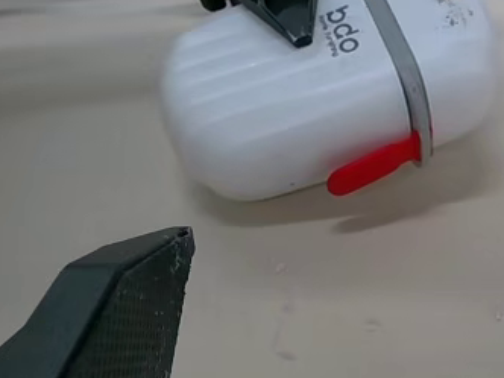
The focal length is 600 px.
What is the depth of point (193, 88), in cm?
18.2
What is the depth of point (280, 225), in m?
0.191
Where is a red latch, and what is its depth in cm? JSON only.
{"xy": [375, 160], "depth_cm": 18.5}
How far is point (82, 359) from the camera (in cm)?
6.2
